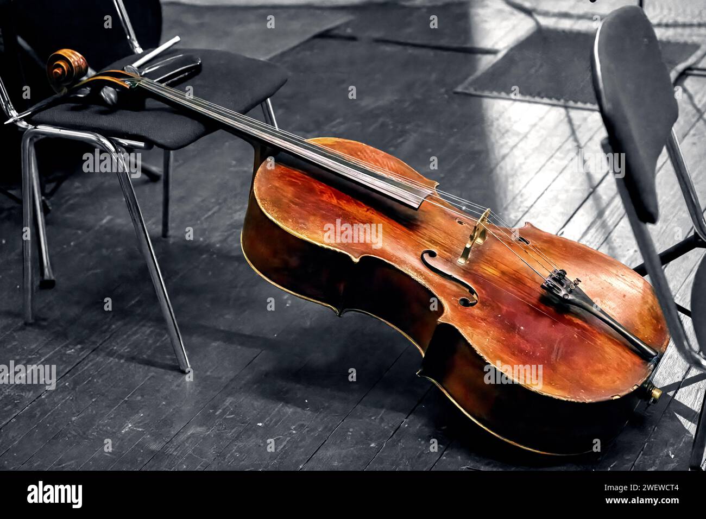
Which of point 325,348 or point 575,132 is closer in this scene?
point 325,348

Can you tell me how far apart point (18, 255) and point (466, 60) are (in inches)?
73.6

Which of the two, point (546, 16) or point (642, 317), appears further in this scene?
point (546, 16)

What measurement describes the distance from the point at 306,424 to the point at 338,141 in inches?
24.6

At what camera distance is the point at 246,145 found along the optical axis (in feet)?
8.84

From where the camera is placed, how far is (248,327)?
76.7 inches

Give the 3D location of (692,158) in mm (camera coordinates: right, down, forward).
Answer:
(1077, -322, 2506)

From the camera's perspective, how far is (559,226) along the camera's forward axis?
2.25 m

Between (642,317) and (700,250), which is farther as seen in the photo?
(700,250)

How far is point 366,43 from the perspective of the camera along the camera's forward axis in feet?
11.1

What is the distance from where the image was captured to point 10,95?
2.35 m

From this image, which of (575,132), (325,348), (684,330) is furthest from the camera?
(575,132)

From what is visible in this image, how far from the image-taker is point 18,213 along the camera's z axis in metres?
2.40

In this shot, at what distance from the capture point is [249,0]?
401cm

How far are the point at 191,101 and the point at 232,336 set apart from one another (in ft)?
1.91

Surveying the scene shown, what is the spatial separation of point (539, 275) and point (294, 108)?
5.30 feet

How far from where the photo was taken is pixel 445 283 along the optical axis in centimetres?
146

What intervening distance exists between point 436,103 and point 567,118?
0.47 m

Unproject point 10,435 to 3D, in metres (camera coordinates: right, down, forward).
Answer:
(-0.73, 0.37, 1.68)

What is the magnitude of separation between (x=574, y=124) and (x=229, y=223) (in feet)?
4.12

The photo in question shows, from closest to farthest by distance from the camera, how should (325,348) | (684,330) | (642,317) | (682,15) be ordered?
(684,330), (642,317), (325,348), (682,15)

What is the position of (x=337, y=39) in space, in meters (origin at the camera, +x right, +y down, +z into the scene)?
(-0.07, -0.96, 3.44)

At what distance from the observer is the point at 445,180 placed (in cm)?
246
